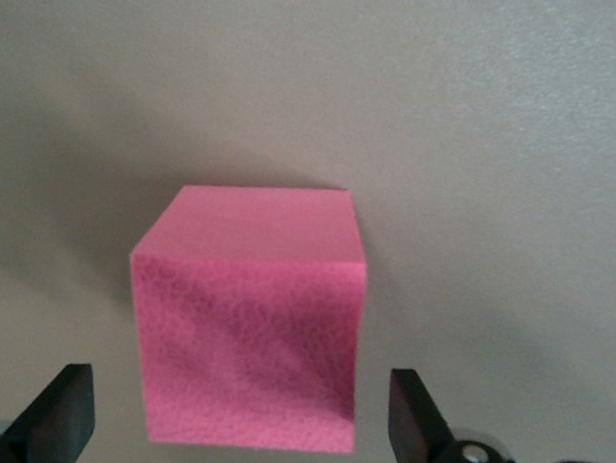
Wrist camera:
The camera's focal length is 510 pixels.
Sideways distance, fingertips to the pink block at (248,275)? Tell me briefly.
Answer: About 0.4 centimetres right.
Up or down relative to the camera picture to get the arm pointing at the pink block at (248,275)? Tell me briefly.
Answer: Up, as the camera sees it.
